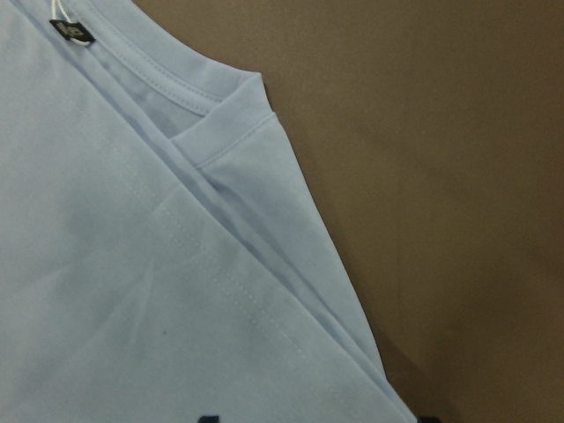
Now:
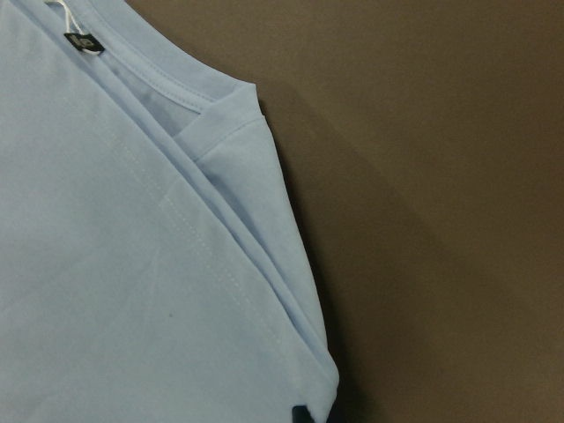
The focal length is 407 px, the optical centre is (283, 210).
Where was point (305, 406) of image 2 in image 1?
out of view
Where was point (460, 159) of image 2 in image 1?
out of view
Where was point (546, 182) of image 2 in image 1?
out of view
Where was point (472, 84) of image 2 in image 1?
out of view
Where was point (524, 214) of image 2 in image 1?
out of view
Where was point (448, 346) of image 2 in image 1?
out of view
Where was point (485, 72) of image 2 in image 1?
out of view
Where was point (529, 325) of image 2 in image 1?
out of view
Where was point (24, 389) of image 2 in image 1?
out of view
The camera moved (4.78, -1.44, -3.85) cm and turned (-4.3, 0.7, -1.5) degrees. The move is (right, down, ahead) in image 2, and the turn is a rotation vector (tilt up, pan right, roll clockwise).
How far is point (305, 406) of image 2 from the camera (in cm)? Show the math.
Match in image 1: out of view, so can't triangulate
Estimated depth ≈ 15.9 cm
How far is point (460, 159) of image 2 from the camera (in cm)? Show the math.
Match in image 1: out of view, so can't triangulate
Estimated depth ≈ 18.8 cm
